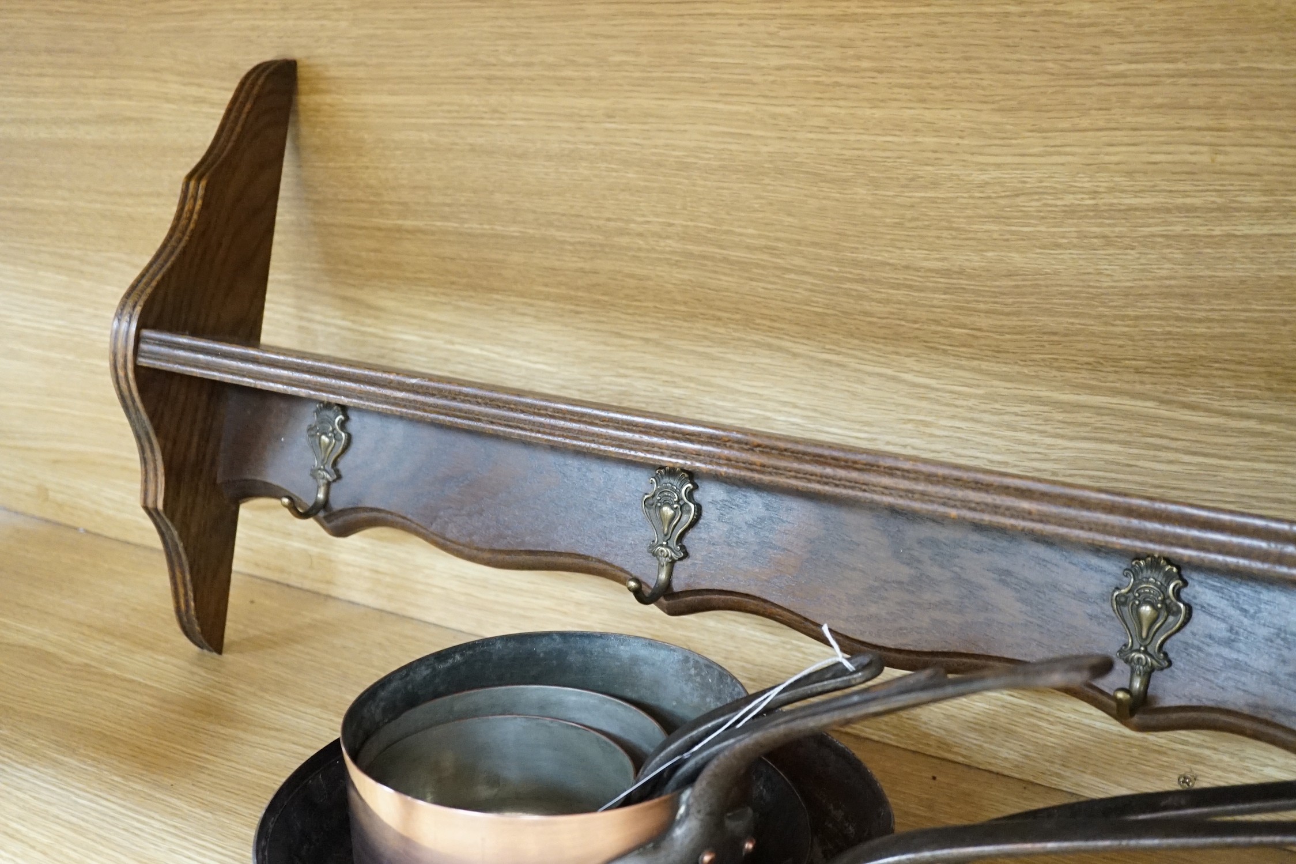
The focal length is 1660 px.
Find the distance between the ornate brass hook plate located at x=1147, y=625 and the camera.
~0.743 meters.
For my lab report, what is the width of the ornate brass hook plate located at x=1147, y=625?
~0.032 meters.
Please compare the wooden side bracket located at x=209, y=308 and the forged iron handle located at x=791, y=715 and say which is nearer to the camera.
The forged iron handle.
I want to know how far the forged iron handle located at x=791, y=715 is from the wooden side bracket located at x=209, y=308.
~0.552 meters.
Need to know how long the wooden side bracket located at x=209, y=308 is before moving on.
~0.354 meters.
